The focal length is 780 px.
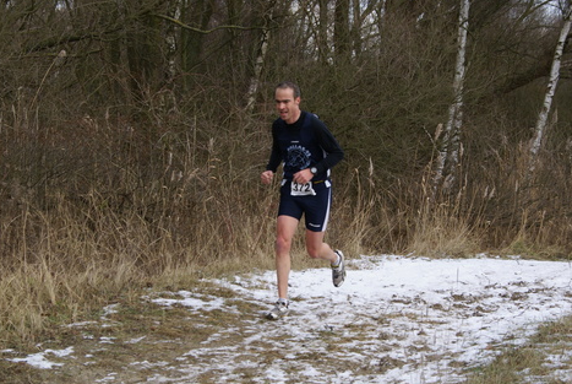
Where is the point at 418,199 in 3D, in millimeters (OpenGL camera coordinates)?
(2171, -122, -12791)

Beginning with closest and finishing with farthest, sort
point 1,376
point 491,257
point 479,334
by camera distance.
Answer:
1. point 1,376
2. point 479,334
3. point 491,257

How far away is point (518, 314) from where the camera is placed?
6887 millimetres

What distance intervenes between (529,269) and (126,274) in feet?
17.5

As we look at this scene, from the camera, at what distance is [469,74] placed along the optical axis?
14969 mm

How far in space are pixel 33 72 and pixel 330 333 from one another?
21.3 ft

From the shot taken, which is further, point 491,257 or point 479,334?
point 491,257

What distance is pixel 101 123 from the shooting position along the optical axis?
10109mm

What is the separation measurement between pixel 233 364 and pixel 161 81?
7915 millimetres

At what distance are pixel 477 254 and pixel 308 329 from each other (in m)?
5.76

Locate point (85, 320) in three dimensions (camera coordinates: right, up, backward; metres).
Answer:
(-1.54, -0.98, -5.91)

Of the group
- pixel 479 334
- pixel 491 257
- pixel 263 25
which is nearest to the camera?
pixel 479 334

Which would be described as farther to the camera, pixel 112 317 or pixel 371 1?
pixel 371 1

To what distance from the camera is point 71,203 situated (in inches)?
339

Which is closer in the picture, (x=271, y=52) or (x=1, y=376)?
(x=1, y=376)

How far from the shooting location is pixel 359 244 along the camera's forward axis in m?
10.5

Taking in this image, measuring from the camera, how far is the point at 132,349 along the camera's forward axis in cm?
538

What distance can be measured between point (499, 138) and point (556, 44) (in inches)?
101

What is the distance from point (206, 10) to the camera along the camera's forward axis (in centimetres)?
1356

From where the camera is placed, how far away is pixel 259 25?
43.7 ft

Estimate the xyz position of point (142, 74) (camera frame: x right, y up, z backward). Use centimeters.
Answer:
(-227, 186, -1235)

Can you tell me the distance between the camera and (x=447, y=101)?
45.1 feet

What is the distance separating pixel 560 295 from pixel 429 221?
427 centimetres
